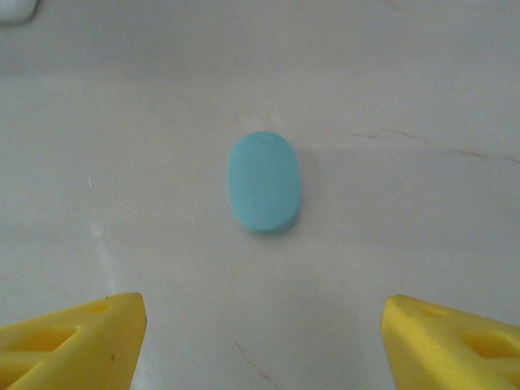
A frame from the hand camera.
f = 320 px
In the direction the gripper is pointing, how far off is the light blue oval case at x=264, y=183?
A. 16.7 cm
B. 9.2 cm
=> B
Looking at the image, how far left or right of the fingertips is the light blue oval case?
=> Right: 0.1 cm.
